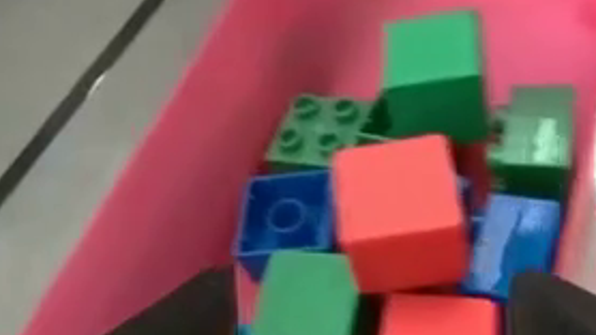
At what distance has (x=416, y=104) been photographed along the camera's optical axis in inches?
8.54

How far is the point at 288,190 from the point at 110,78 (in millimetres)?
1654

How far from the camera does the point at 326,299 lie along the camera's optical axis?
7.79 inches

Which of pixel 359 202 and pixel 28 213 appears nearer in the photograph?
pixel 359 202

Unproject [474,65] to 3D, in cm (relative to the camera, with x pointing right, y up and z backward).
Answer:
(5.2, 3.0, -20.7)

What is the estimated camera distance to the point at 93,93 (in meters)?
1.79

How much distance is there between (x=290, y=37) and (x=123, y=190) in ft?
0.30

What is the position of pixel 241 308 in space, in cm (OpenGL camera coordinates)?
(-1.9, -4.8, -23.4)

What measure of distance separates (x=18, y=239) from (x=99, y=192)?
0.691 feet

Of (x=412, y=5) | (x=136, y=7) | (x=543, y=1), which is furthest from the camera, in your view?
(x=136, y=7)

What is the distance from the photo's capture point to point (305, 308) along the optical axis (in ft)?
0.65

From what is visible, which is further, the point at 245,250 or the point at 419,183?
the point at 245,250

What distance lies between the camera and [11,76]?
6.408 ft

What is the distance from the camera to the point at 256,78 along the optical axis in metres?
0.26

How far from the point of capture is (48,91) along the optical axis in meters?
1.85

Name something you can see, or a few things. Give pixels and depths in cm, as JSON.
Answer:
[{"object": "red bin", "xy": [138, 252], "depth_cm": 21.1}]

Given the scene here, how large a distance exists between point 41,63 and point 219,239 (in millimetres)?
1864

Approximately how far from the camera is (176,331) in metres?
0.08
